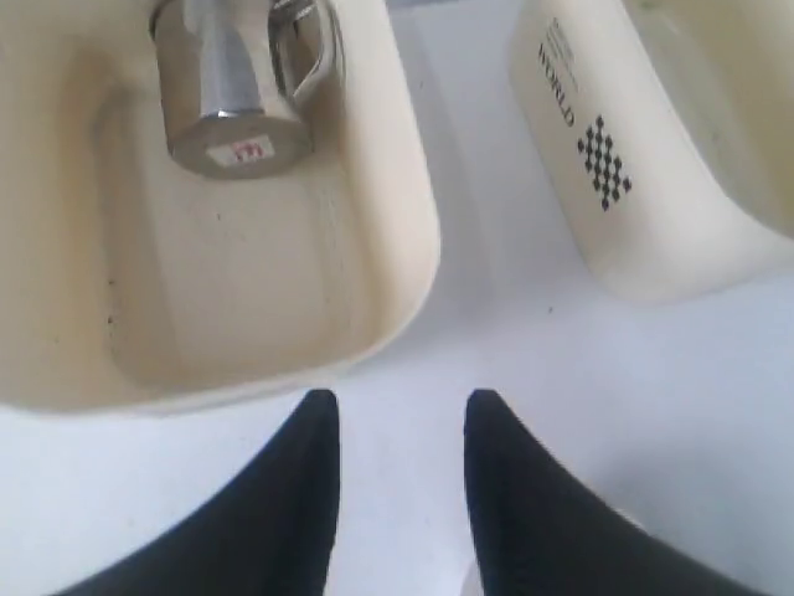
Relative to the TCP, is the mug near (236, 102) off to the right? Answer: no
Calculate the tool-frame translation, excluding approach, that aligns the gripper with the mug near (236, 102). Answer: 8.4 centimetres to the left / 4.2 centimetres up
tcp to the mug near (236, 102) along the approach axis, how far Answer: approximately 22.7 centimetres
